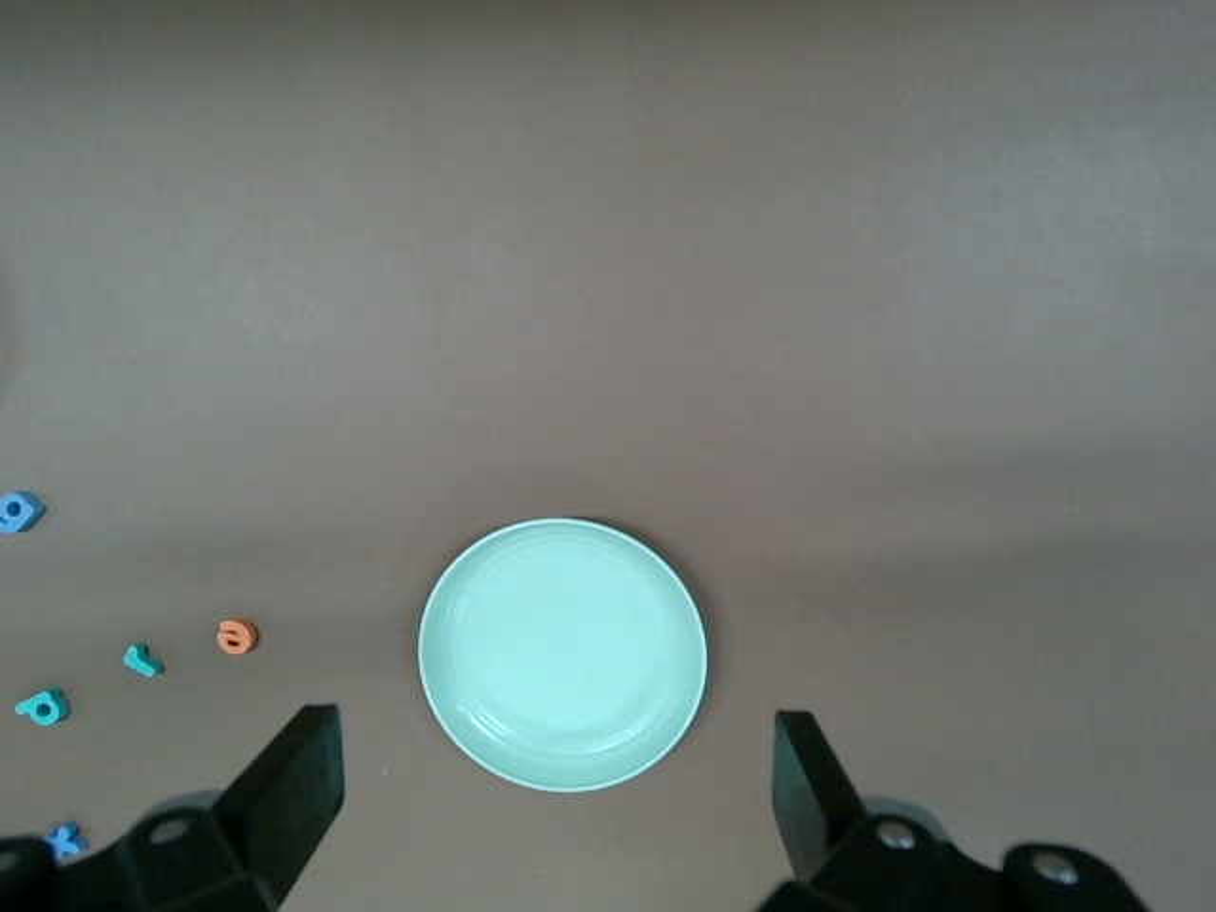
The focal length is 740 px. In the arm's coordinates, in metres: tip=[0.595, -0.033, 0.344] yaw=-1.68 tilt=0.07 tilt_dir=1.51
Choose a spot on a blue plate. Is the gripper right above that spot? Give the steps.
Blue plate: pixel (563, 637)
Going straight down, the gripper lands at: (625, 485)
Offset right in the picture: about -0.045 m
Offset up in the picture: about -0.109 m
Picture right, in the arm's axes = (cos(yaw), sin(yaw)) = (cos(-1.68), sin(-1.68)) = (-0.109, -0.994)
Picture up, in the arm's axes = (-sin(yaw), cos(yaw)) = (0.994, -0.109)
Move = offset right * picture right + offset up * picture up = -0.045 * (-0.109, -0.994) + (-0.109) * (0.994, -0.109) = (-0.103, 0.057) m
New position = tip + move = (0.595, -0.033) + (-0.103, 0.057) = (0.492, 0.024) m
Distance to move = sqrt((-0.103)^2 + 0.057^2) = 0.118 m
Lined up (within 0.02 m)? 0.118 >= 0.02, so no
